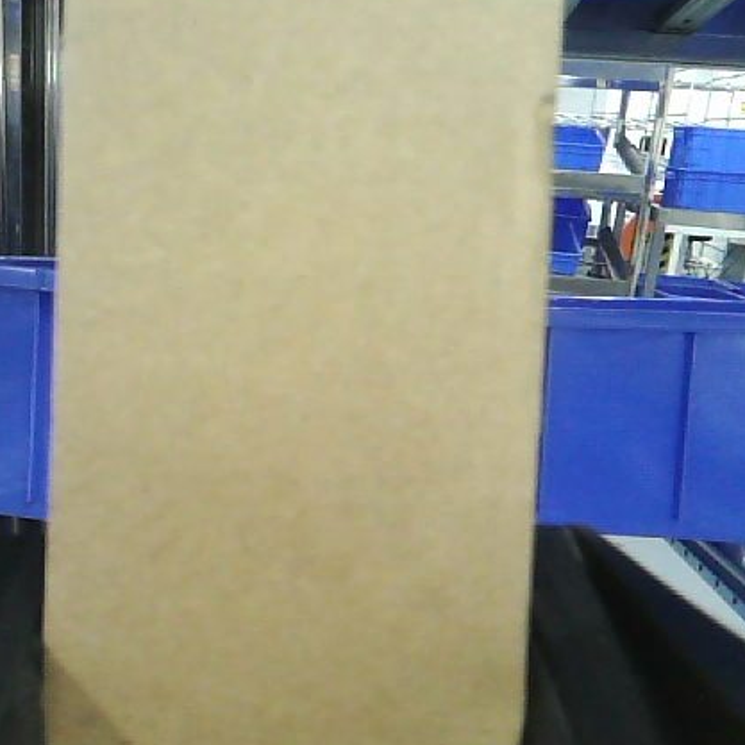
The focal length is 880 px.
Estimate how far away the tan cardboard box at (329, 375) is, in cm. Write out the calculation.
True span ≈ 4.6 cm
Endpoints: (56, 367), (542, 382)
Span in pixels = √((542 − 56)² + (382 − 367)²) = 486 px
Depth = focal length × true span ÷ span in pixels = 880 × 4.6 ÷ 486 = 8.3 cm
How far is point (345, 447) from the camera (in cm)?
8.2
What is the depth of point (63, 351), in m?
0.084
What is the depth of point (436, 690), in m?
0.083
